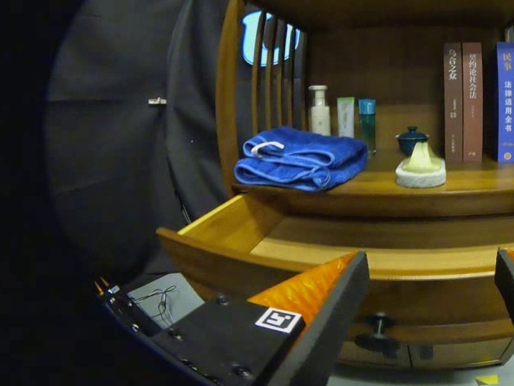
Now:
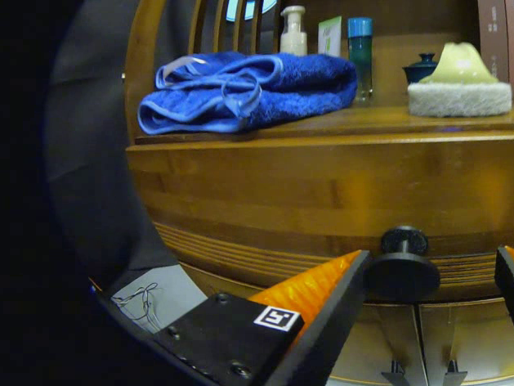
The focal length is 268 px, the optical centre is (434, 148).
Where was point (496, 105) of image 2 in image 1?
[435, 182]
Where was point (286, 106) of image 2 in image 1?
[337, 178]
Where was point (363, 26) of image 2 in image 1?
[369, 107]
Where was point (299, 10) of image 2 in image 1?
[323, 88]
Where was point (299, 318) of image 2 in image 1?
on the gripper
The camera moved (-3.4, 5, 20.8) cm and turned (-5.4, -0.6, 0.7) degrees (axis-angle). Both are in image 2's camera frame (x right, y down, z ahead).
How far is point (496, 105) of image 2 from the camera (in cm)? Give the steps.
Same point in image 1: (435, 182)
Lens distortion: too large to triangulate
Depth by eye ~ 16.7 cm
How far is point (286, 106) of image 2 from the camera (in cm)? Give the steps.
Same point in image 1: (337, 178)
Lens distortion: too large to triangulate
Depth by eye ~ 16.1 cm
